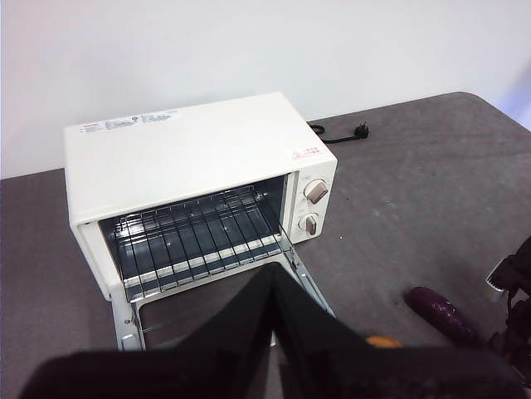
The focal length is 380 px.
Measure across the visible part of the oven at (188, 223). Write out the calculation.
Real size ≈ 35.3 cm
Edge pixels: (79, 243), (327, 198)
Apparent size = √((327 − 79)² + (243 − 198)²) = 252 px
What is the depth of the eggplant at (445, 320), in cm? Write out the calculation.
Real size ≈ 4.2 cm
Edge pixels: (438, 329), (455, 308)
Apparent size = √((455 − 438)² + (329 − 308)²) = 27 px
Distance = focal length × real size / apparent size = 380 × 4.2 / 27 = 59.1 cm
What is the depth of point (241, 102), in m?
0.636
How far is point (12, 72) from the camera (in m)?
0.653
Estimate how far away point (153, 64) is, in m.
0.740
